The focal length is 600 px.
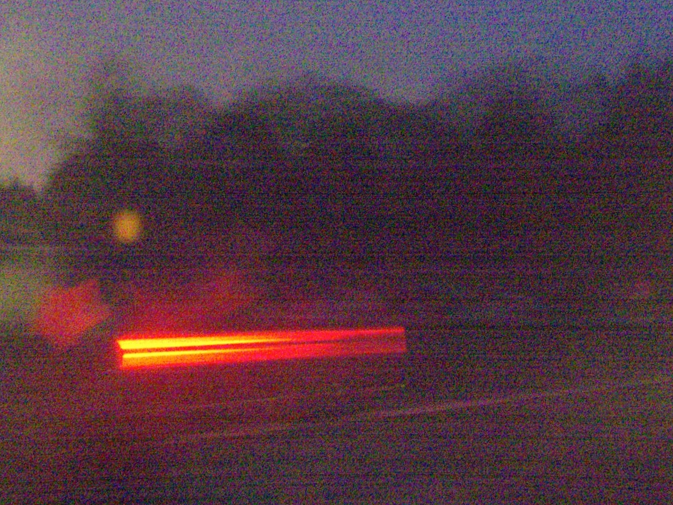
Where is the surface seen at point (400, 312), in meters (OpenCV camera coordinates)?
(0.43, 0.39, 4.01)

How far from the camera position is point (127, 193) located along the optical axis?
30177 millimetres

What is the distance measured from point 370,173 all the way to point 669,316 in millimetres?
14094

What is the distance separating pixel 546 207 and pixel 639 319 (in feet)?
21.0

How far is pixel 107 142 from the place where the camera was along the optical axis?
130 ft

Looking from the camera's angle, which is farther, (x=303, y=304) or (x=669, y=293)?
(x=669, y=293)

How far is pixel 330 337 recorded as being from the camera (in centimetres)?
363

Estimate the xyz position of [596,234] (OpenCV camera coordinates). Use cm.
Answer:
(1050, -70, 2346)

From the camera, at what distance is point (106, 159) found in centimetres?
3907

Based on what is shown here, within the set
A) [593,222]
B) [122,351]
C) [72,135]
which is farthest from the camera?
[72,135]

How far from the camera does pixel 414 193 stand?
2430cm

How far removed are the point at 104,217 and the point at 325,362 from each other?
2955cm

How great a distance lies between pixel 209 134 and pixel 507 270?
16.1 metres

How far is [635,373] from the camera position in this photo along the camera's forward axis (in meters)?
8.44

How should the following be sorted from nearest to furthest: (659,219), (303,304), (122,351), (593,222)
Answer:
1. (122,351)
2. (303,304)
3. (593,222)
4. (659,219)

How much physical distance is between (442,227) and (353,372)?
777 inches

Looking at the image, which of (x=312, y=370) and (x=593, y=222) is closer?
(x=312, y=370)

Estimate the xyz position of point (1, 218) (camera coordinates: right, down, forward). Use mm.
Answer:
(-5155, -488, 9759)

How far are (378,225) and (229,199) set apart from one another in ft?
22.7

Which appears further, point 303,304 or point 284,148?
point 284,148

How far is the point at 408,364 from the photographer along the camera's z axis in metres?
3.78

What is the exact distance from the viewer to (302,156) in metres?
28.2

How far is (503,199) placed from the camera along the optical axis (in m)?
24.4
